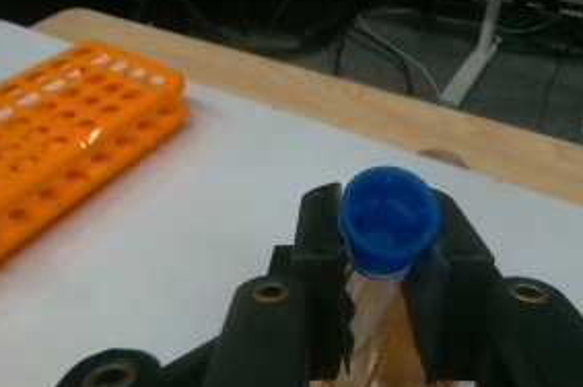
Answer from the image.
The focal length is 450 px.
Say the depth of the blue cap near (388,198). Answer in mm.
95
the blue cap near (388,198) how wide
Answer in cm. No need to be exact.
2
